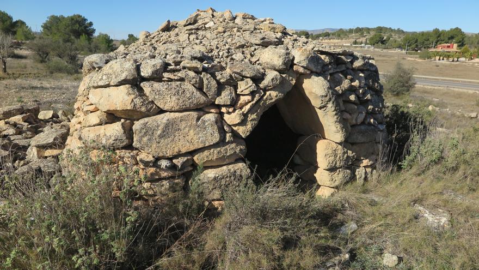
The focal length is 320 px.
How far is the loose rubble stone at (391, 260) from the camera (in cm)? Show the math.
Opposite edges: (382, 260), (399, 260)
Actual size ≈ 15.7 cm
Size in pixels = 399 − 382 = 17 px
Distance = focal length × actual size ÷ size in pixels = 320 × 15.7 ÷ 17 = 295.5 cm
